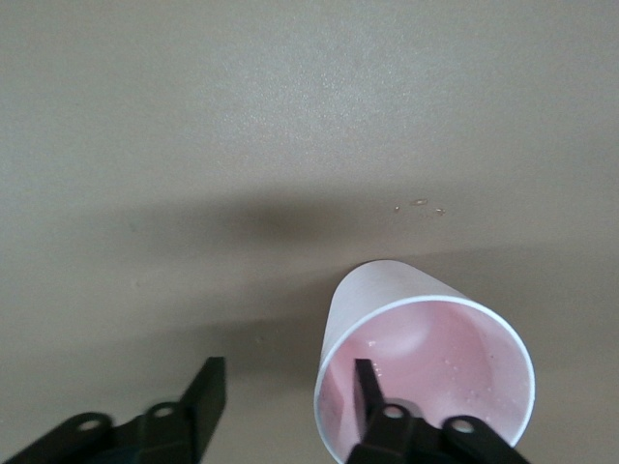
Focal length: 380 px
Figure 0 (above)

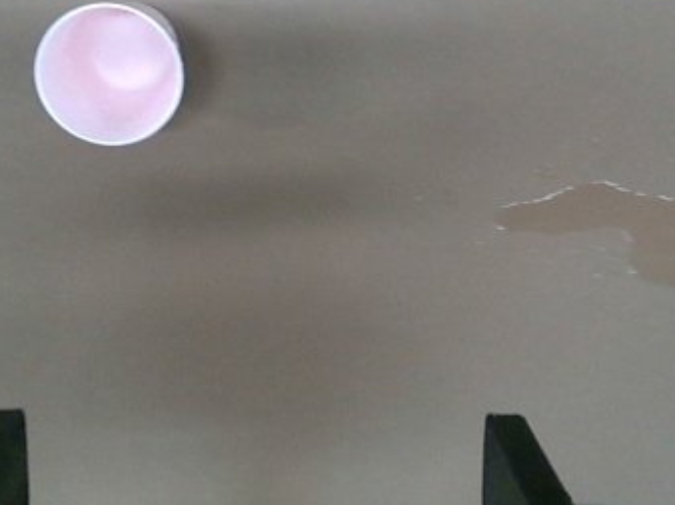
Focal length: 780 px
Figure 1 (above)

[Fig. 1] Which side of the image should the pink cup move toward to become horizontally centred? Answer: right
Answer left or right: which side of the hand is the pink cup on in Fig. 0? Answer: right
